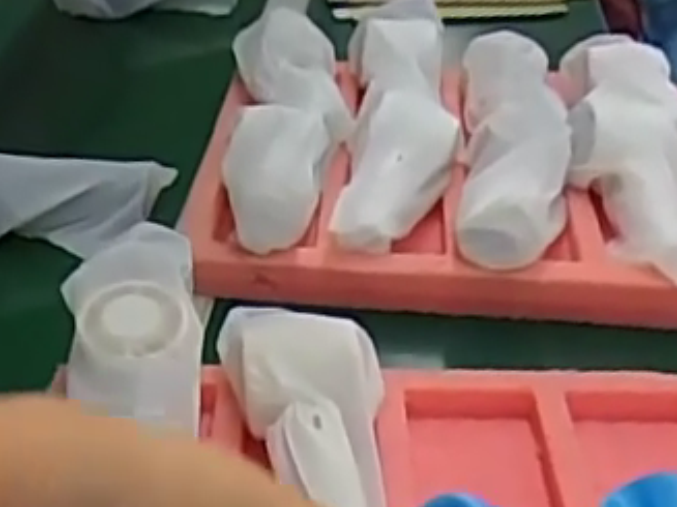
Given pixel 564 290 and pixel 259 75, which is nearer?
pixel 564 290

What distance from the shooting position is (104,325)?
54.2 cm

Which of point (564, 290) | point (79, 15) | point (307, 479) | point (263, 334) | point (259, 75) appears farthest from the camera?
point (79, 15)

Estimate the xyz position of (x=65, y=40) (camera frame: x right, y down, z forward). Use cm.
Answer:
(-27.1, -21.1, 114.6)

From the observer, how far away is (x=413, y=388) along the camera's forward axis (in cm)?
59.3

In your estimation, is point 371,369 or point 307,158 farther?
point 307,158

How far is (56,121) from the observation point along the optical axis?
1.23m

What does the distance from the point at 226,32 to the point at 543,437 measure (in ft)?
2.33

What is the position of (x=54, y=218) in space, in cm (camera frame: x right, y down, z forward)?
(-18.7, -2.4, 75.6)

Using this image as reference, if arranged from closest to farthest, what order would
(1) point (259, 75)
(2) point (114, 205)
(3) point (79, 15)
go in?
1. (2) point (114, 205)
2. (1) point (259, 75)
3. (3) point (79, 15)

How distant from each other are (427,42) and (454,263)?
0.864 feet

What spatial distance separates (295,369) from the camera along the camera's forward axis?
0.54 meters

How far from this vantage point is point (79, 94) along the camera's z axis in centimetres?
120.4

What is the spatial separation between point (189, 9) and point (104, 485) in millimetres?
951

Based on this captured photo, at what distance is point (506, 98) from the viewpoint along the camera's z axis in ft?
2.68

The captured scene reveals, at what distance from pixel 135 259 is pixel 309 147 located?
0.692 feet

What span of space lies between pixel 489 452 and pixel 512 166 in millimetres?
225

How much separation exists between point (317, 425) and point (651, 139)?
1.167 feet

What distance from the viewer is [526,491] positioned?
1.882 ft

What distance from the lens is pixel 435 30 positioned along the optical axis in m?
0.92

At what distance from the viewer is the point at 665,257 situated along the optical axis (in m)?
0.70

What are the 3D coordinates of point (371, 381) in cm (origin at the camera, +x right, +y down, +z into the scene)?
(1.6, 6.0, 54.4)

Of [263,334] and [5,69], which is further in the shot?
[5,69]
